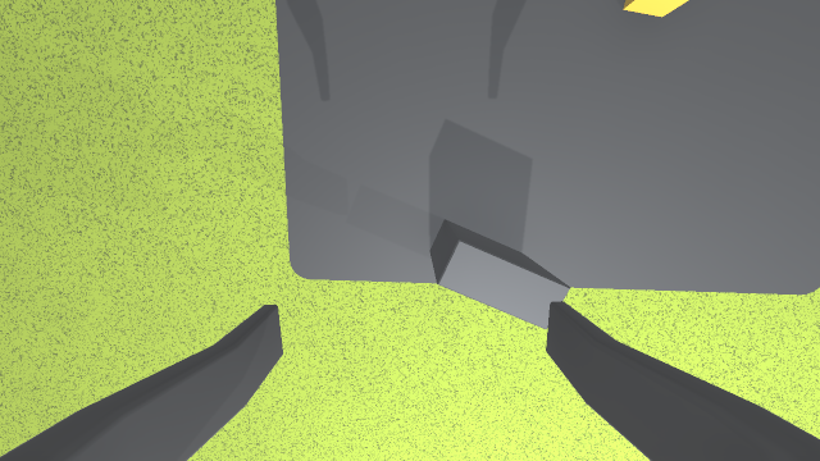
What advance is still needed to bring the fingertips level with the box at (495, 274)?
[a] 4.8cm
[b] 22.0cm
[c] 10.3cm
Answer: a
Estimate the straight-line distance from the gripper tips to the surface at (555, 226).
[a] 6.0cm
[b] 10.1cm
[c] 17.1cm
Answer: c
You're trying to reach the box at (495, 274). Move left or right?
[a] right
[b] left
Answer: a
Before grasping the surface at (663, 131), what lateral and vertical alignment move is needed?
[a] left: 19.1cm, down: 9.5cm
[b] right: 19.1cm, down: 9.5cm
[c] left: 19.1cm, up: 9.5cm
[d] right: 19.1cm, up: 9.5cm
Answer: d
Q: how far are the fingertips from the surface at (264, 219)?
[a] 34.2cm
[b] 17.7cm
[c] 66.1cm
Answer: b
